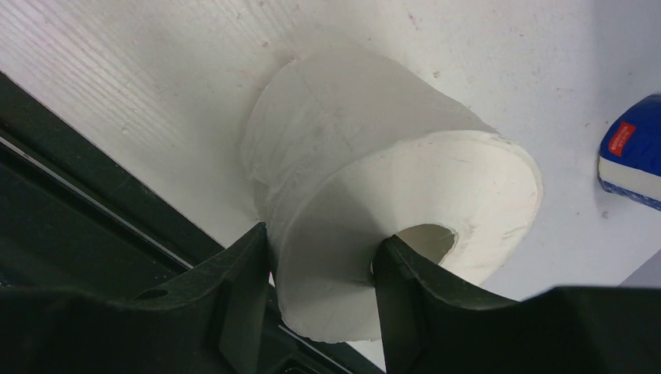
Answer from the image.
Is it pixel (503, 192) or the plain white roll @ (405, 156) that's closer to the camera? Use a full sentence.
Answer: For pixel (503, 192) versus the plain white roll @ (405, 156), closer to the camera is the plain white roll @ (405, 156).
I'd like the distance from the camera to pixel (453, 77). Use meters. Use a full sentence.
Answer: As far as I can tell, pixel (453, 77) is 0.244 m from the camera.
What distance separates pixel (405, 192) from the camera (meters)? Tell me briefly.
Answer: The camera depth at pixel (405, 192) is 0.109 m.
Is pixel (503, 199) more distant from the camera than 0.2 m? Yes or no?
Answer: No
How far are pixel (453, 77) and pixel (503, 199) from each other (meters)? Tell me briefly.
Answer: The distance of pixel (453, 77) from pixel (503, 199) is about 0.149 m.
